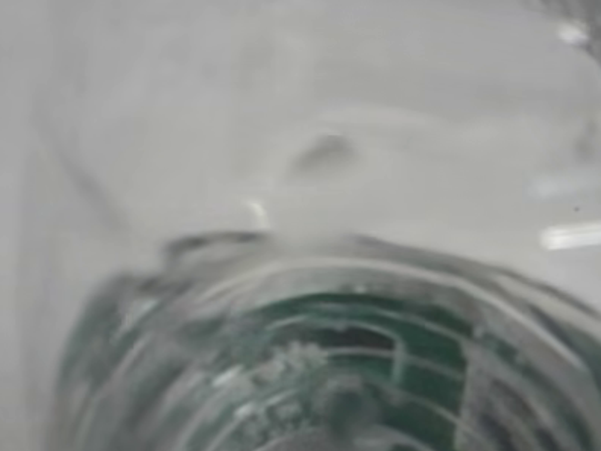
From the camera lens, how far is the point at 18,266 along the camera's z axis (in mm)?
232

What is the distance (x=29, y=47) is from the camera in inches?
14.03

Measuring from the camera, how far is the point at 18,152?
0.283 metres

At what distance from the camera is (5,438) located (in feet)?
0.591

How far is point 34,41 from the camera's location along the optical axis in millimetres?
361

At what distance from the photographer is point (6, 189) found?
26.3 centimetres

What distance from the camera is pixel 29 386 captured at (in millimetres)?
194

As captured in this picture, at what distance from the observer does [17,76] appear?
1.075 feet

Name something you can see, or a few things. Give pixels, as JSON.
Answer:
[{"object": "bottle", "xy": [389, 366]}]
